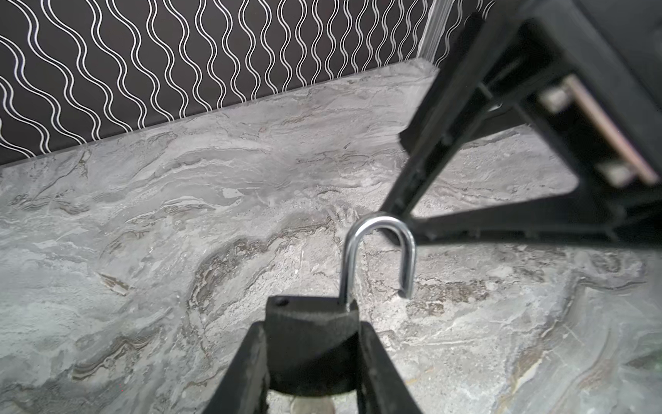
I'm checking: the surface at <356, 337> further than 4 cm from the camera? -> Yes.
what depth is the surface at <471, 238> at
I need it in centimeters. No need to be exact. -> Approximately 9 cm.
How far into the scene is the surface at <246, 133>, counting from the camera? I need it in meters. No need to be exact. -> Approximately 0.51 m.
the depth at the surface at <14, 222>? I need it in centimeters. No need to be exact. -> Approximately 35 cm.
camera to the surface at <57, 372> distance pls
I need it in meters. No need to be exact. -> Approximately 0.26 m.
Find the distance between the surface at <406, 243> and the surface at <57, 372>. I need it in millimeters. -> Approximately 389 mm.
